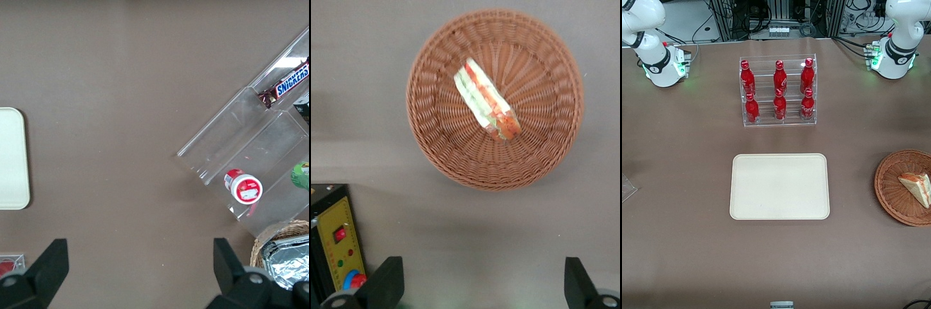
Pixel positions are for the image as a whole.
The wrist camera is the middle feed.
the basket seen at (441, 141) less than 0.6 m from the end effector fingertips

Yes

